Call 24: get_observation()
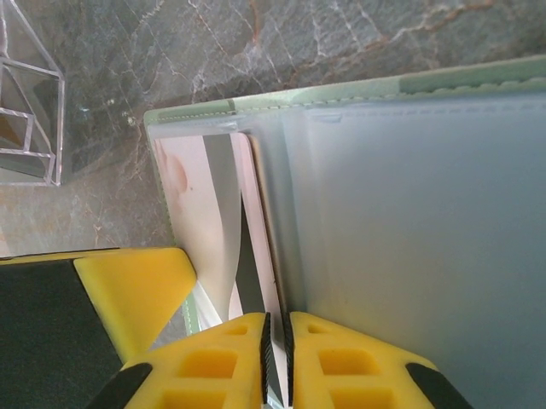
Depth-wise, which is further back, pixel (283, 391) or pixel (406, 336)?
Pixel (283, 391).

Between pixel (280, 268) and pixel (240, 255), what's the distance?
0.013 meters.

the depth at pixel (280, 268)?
0.092 meters.

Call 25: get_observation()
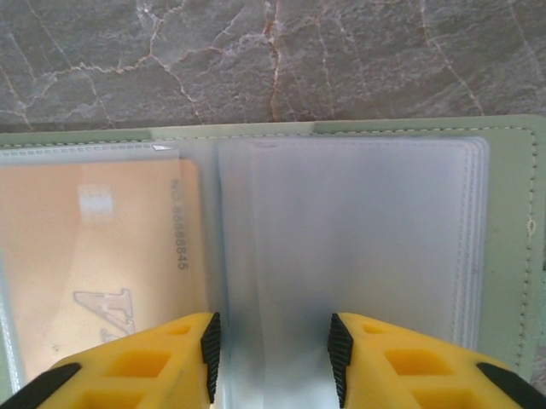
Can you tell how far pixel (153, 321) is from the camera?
0.093 meters.

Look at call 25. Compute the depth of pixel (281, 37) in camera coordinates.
0.086 meters.

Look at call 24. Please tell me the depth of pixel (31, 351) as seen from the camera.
0.086 meters.

